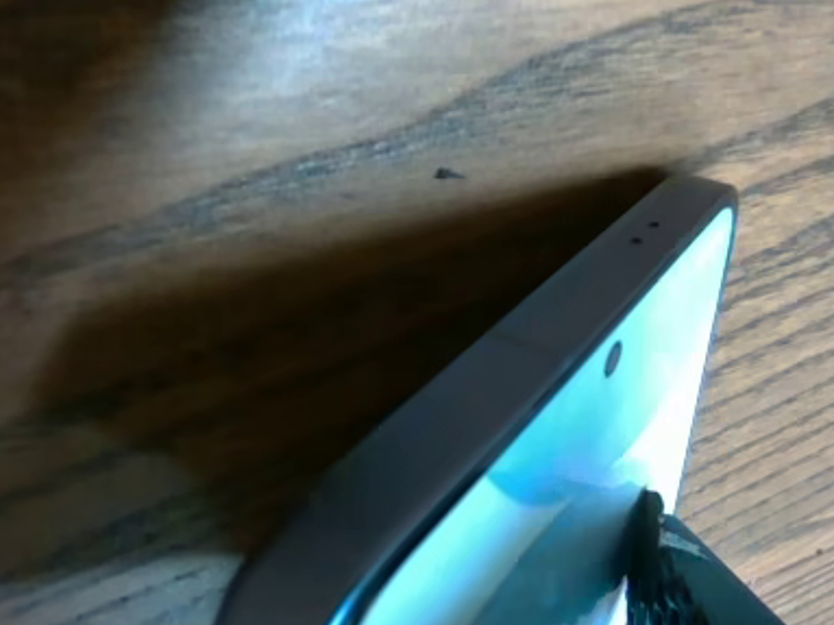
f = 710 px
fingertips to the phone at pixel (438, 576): 3.9 centimeters
